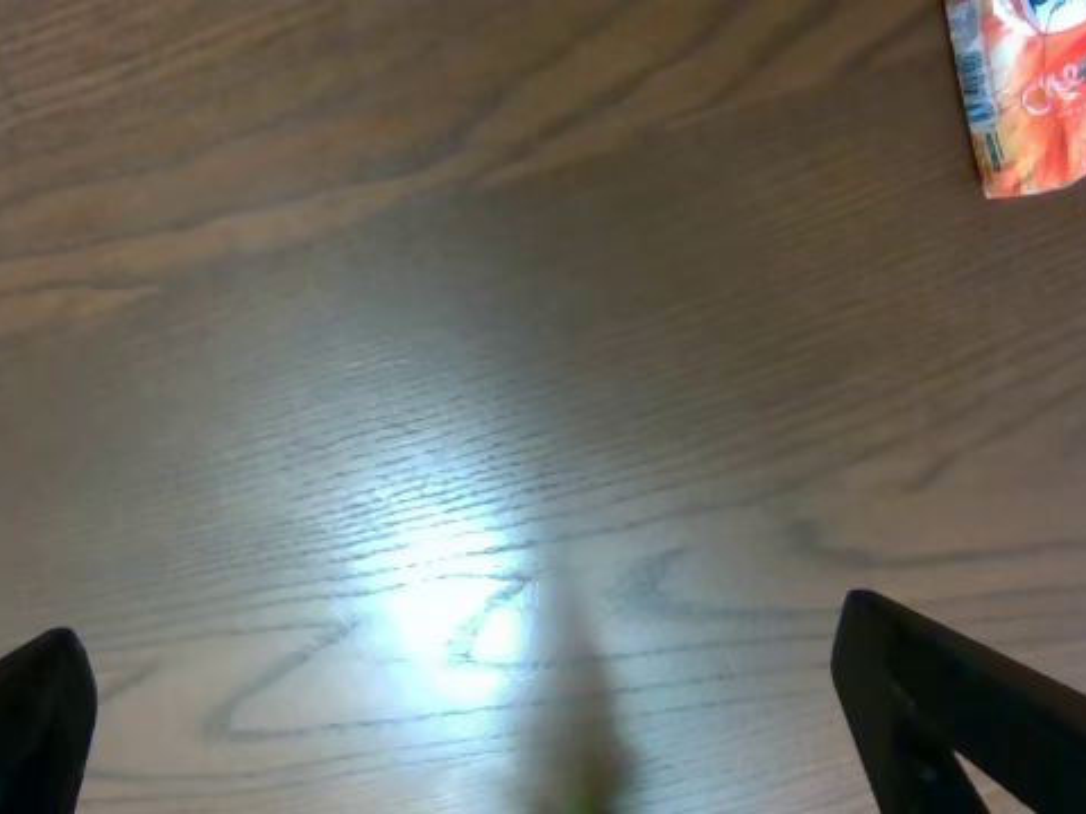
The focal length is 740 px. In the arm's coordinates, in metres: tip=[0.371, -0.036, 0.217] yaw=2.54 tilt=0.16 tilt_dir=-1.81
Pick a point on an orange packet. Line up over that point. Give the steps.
Orange packet: at (1053, 114)
Spot straight below the gripper: (476, 340)
Gap right in the picture ≈ 0.195 m
Gap up in the picture ≈ 0.088 m
Picture right, in the arm's axes = (cos(yaw), sin(yaw)) = (cos(2.54), sin(2.54)) = (-0.824, 0.566)
Picture up, in the arm's axes = (-sin(yaw), cos(yaw)) = (-0.566, -0.824)
Move = gap right × picture right + gap up × picture up = 0.195 × (-0.824, 0.566) + 0.088 × (-0.566, -0.824) = (-0.210, 0.038) m
New position = tip + move = (0.371, -0.036) + (-0.210, 0.038) = (0.161, 0.002) m
Length of the move = √((-0.210)² + 0.038²) = 0.213 m
Lined up to begin with (within 0.02 m)? 0.213 ≥ 0.02, so no
